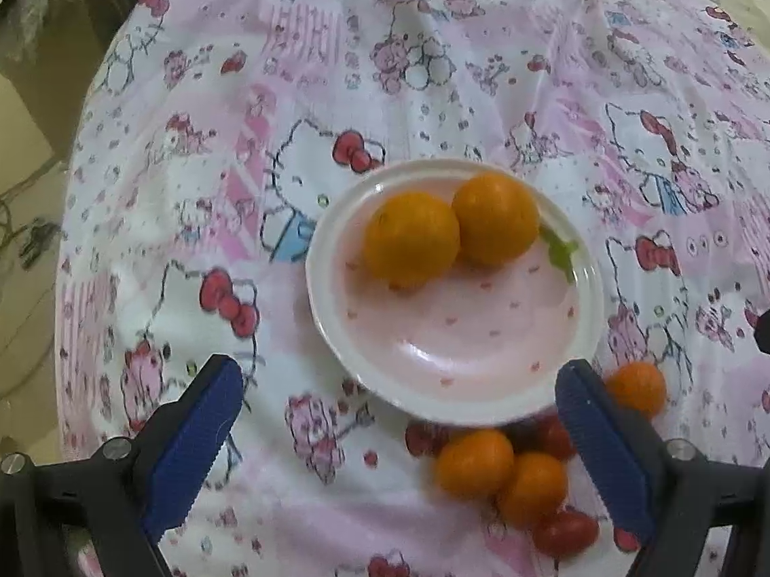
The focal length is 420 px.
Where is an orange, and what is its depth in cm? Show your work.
Location: (495, 208)
Edges: (487, 171), (506, 262)
Size in the image = sqrt((506 - 487)^2 + (262 - 171)^2) = 93 px
True size: about 6.3 cm
Distance = focal length * true size / size in the image = 420 * 6.3 / 93 = 28.5 cm
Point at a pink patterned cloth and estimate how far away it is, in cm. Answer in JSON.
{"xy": [310, 49], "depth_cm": 38.1}
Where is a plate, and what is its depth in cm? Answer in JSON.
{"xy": [476, 346], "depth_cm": 26.4}
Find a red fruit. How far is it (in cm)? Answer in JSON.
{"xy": [566, 533], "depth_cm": 18.0}
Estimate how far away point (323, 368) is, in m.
0.238
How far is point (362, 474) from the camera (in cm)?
20.6
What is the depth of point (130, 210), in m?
0.276
